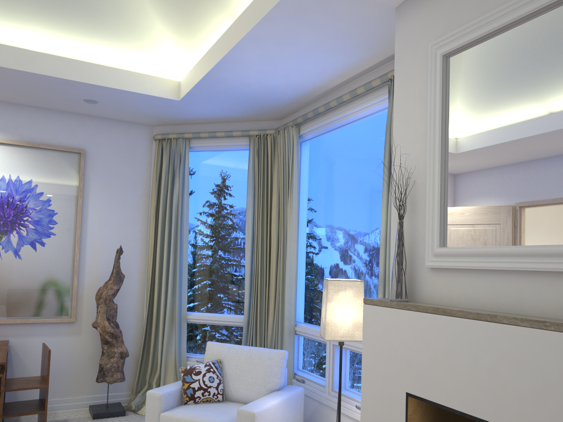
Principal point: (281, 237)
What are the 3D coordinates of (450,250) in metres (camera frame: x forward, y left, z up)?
(1.87, -0.65, -0.05)

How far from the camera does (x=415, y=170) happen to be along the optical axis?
2117mm

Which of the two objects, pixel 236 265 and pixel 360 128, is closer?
pixel 360 128

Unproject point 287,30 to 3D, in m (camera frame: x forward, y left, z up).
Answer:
(2.55, -0.03, 1.08)

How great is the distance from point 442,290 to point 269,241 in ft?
7.39

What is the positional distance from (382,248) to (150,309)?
2430mm

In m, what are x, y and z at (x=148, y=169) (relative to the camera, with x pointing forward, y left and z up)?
(4.43, 1.21, 0.62)

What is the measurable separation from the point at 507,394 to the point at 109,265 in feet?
11.5

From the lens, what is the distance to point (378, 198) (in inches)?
120

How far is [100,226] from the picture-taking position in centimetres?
422

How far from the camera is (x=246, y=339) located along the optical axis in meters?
4.06

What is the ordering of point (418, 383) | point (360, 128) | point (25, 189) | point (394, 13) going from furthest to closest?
point (25, 189) → point (360, 128) → point (394, 13) → point (418, 383)

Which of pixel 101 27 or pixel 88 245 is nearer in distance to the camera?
pixel 101 27

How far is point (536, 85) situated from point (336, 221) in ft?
6.36

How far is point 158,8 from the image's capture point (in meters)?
3.27

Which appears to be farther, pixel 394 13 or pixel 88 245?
pixel 88 245

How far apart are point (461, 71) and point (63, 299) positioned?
3.51 meters

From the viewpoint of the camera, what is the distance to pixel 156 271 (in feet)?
14.0

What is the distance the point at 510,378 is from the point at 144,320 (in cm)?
345

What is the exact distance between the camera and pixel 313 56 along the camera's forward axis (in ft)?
9.40

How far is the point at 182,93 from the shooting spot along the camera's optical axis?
367 cm

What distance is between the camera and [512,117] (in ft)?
5.55

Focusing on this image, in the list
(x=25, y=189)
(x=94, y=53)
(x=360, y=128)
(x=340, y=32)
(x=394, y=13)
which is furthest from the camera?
(x=25, y=189)
